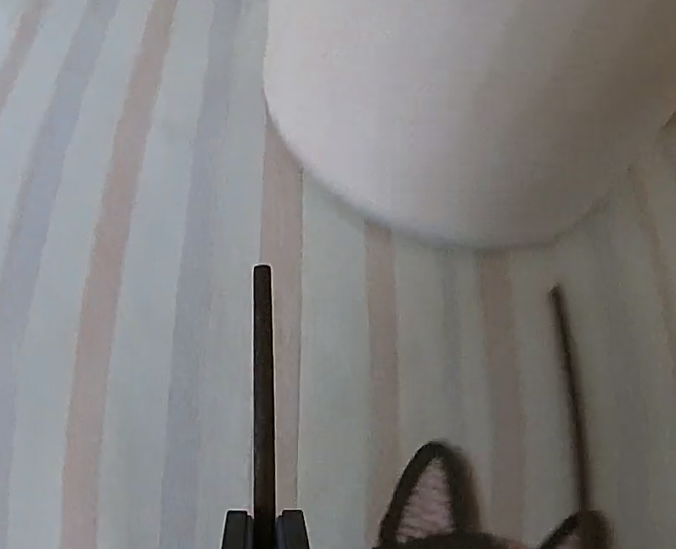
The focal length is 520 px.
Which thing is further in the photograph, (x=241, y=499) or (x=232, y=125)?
(x=232, y=125)

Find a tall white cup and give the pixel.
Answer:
[442, 25]

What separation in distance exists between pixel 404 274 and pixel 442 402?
0.05 metres

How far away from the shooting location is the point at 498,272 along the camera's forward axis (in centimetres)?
20.0

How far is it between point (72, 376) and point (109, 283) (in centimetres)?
3.6

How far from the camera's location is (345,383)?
17.0 centimetres

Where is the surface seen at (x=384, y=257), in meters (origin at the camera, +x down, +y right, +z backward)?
(-0.006, 0.017, -0.192)

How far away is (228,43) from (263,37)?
1.7 cm

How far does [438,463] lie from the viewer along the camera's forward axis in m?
0.16

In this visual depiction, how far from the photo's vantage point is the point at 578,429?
7.04 inches

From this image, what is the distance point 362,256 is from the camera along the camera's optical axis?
191mm

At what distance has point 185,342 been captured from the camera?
0.552ft

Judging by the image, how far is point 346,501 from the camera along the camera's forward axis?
15.3 cm

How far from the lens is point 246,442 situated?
0.16 metres

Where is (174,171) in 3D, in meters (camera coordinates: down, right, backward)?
(-0.042, -0.062, -0.196)

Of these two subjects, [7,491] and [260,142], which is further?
[260,142]

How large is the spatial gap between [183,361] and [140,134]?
0.329ft

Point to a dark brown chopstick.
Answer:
[262, 406]
